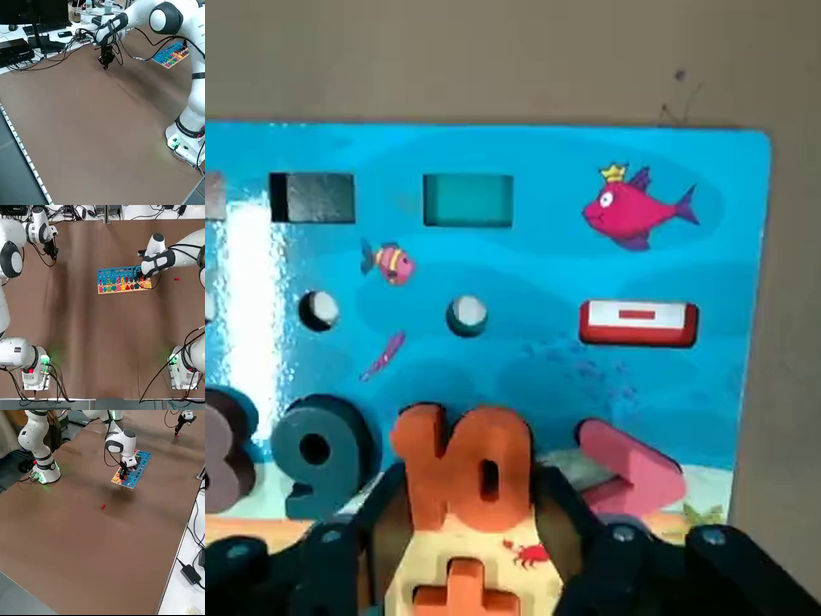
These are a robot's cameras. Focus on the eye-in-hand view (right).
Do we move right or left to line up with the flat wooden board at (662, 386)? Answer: Right
